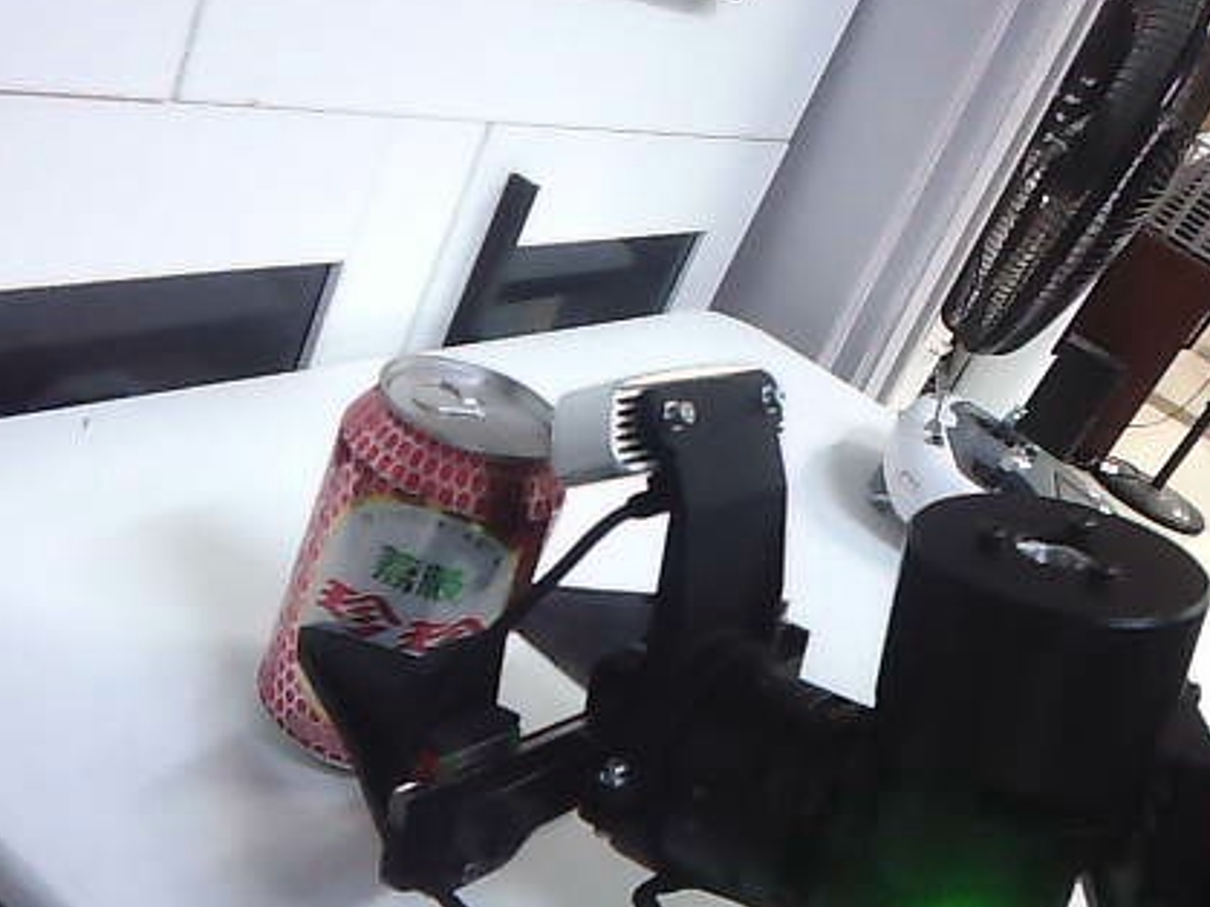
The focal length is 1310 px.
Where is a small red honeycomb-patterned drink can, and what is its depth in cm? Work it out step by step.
Pixel: (437, 506)
Edges: (308, 533), (513, 600)
Size in the image = sqrt((513 - 308)^2 + (600 - 533)^2) = 216 px
Real size: about 5.6 cm
Distance from the camera = focal length * real size / size in the image = 1310 * 5.6 / 216 = 34.0 cm
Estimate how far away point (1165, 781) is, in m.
0.268
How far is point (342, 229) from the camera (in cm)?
57.8
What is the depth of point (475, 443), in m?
0.330
